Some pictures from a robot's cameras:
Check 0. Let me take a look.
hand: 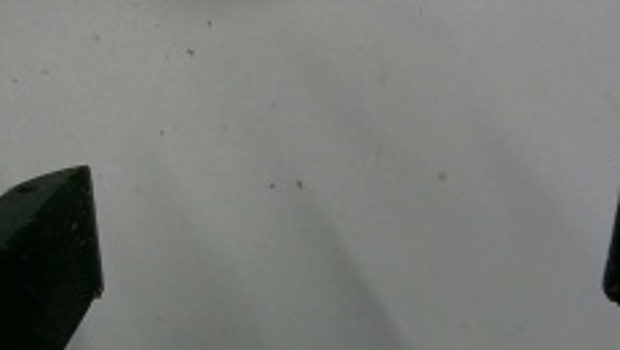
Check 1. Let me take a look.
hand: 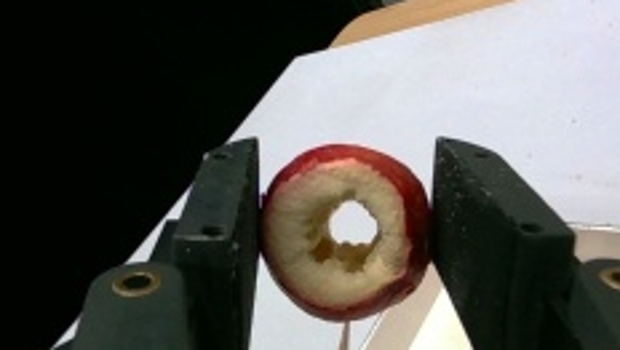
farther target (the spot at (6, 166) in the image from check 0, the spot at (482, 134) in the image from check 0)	the spot at (482, 134) in the image from check 0
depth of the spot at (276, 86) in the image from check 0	6.2 inches
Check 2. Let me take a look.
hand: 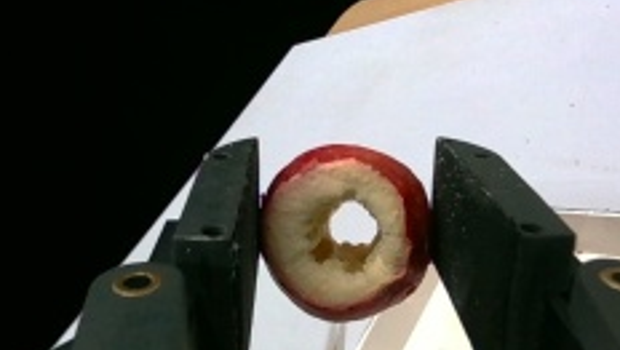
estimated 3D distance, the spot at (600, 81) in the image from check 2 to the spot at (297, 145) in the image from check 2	9.1 inches
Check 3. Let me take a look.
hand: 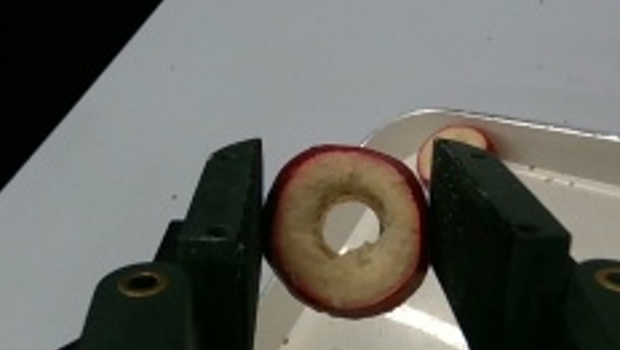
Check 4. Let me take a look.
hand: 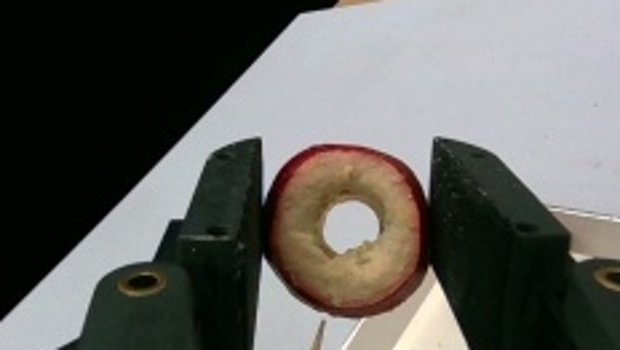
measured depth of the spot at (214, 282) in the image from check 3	2.8 inches
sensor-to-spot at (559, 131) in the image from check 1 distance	11.7 inches
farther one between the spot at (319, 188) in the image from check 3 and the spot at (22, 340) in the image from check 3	the spot at (22, 340) in the image from check 3
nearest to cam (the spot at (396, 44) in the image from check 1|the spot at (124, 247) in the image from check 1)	the spot at (396, 44) in the image from check 1
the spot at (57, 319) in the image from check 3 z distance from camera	12.8 inches
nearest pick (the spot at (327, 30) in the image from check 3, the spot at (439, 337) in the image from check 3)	the spot at (439, 337) in the image from check 3
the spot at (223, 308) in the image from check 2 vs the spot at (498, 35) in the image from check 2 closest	the spot at (223, 308) in the image from check 2
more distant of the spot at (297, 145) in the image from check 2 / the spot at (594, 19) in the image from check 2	the spot at (297, 145) in the image from check 2
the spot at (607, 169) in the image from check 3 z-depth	7.6 inches
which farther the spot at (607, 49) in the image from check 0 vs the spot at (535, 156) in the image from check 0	the spot at (607, 49) in the image from check 0
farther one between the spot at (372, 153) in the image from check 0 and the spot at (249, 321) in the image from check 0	the spot at (372, 153) in the image from check 0
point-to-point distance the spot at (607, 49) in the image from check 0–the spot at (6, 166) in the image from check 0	8.0 inches
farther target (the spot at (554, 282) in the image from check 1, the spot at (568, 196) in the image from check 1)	the spot at (568, 196) in the image from check 1
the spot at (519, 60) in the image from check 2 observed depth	13.7 inches
